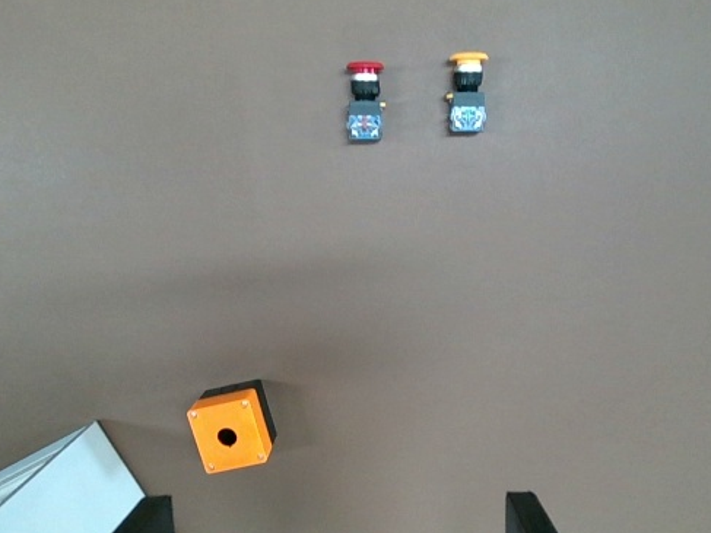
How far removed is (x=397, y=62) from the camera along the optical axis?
603mm

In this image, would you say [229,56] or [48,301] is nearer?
[229,56]

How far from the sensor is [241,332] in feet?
2.167

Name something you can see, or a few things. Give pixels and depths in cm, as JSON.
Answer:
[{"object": "orange cube", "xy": [232, 428], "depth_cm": 61.4}]

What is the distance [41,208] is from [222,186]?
8.20 inches

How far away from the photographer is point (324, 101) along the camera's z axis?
0.614 metres

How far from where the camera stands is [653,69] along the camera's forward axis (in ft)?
1.934

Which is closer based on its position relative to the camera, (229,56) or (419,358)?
(229,56)

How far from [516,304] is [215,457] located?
380 mm

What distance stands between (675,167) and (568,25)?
0.624 ft

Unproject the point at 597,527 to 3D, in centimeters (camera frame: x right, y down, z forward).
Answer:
(30.5, 32.9, 67.8)

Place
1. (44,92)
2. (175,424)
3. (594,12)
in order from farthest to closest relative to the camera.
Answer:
1. (175,424)
2. (44,92)
3. (594,12)

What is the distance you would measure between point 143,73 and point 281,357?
34.3 centimetres

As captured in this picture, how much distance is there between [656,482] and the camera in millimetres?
664

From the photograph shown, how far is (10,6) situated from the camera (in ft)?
2.020

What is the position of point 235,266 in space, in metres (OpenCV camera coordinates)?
(-0.135, 0.001, 0.649)

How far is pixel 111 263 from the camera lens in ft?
2.151

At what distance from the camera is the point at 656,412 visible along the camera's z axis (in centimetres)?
64.9
